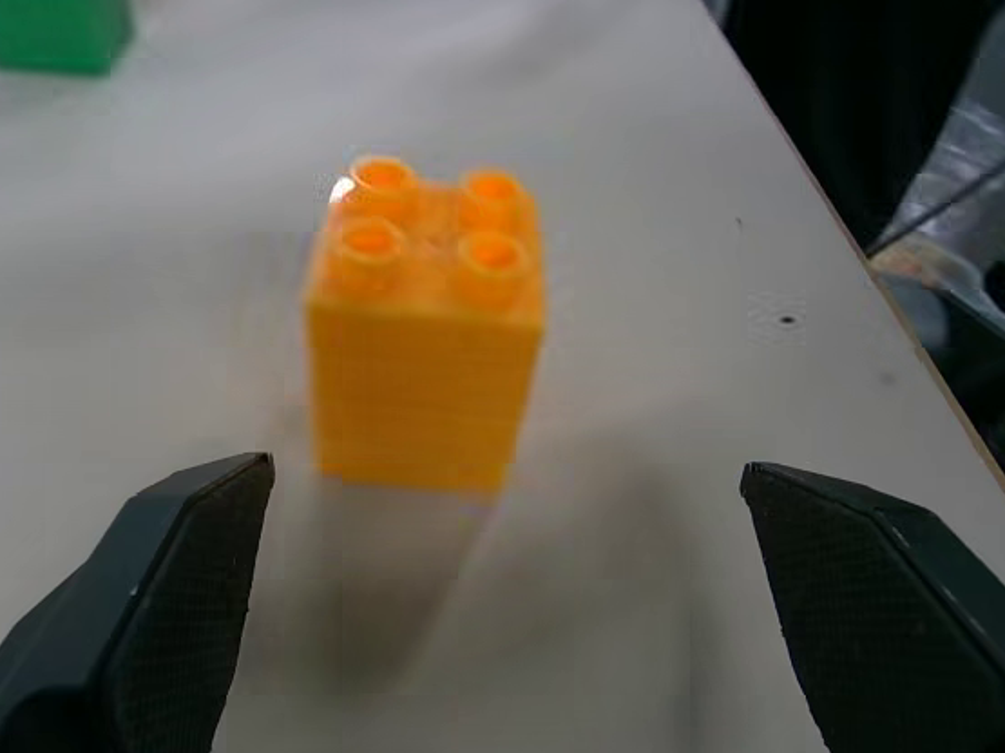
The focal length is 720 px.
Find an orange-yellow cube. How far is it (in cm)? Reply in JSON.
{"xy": [424, 288], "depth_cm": 10.0}
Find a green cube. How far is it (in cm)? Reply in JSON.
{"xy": [78, 37], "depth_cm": 20.4}
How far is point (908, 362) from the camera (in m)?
0.16
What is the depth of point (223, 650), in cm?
7.9
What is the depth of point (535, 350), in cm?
10.1
